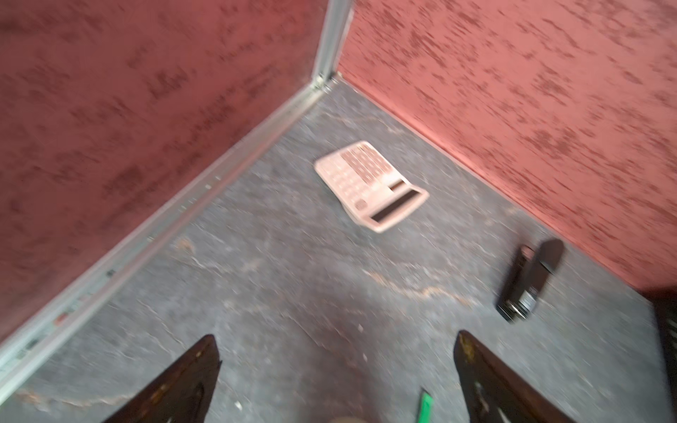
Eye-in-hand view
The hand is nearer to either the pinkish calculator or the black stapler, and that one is the pinkish calculator.
